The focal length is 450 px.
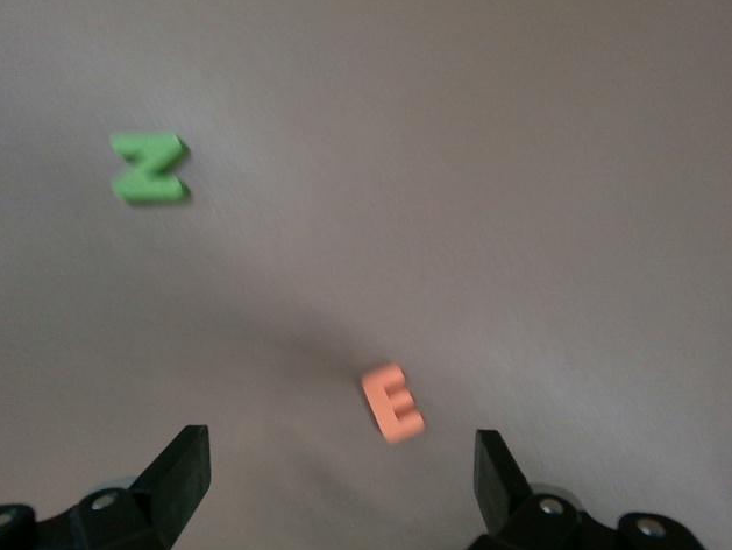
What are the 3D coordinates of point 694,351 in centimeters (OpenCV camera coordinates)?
(16.6, 3.9, 22.4)

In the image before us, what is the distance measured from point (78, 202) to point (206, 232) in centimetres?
6.2

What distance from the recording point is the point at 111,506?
102 mm

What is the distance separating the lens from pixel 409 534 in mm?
214

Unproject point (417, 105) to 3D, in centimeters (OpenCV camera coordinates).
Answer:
(2.5, -8.3, 22.2)

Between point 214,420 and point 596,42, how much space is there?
0.873ft

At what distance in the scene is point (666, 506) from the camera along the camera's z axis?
220 millimetres

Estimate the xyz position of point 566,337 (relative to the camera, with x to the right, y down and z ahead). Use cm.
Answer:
(9.9, 3.1, 22.1)

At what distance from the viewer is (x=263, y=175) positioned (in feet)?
0.714

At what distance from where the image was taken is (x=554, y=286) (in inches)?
8.73

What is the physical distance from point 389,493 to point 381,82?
0.655 feet

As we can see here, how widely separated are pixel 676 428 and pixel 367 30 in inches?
9.89

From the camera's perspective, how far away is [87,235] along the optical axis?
213mm

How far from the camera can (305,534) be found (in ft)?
0.695

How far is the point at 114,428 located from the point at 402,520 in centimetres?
14.3

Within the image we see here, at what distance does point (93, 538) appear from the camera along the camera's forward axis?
89 mm

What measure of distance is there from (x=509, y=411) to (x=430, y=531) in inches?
2.73

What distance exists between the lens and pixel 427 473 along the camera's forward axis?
216 millimetres
